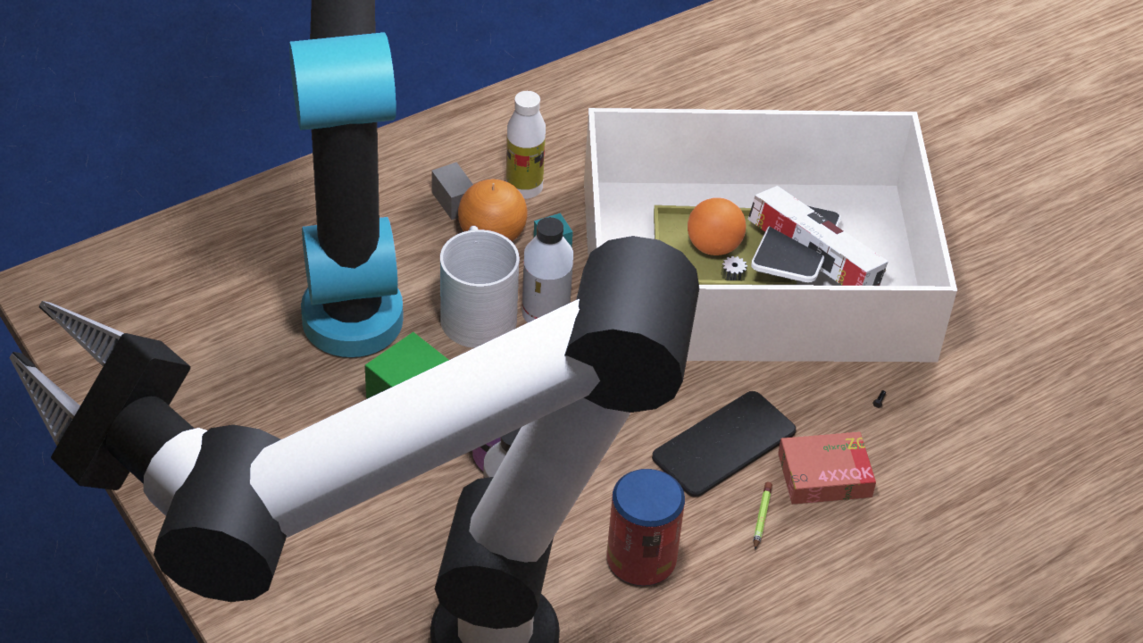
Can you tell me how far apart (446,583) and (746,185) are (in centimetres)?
83.2

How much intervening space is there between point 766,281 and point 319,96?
0.655m

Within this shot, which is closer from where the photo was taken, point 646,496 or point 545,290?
point 646,496

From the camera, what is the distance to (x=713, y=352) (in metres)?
2.284

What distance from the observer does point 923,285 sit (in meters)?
2.356

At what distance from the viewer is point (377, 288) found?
2.214 metres

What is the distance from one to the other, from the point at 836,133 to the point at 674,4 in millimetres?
1450

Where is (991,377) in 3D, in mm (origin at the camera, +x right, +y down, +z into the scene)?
(484, 64, 2296)

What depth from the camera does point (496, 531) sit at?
1.821 metres

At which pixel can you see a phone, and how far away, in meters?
(723, 443), 2.201 meters

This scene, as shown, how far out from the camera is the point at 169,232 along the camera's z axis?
7.863 ft

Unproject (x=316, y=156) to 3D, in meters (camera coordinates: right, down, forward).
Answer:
(-0.266, -0.172, 2.075)

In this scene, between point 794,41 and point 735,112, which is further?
point 794,41

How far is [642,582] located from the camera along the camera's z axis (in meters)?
2.067

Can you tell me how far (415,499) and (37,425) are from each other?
3.697 feet

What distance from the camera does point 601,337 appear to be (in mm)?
1575

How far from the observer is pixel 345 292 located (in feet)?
7.248
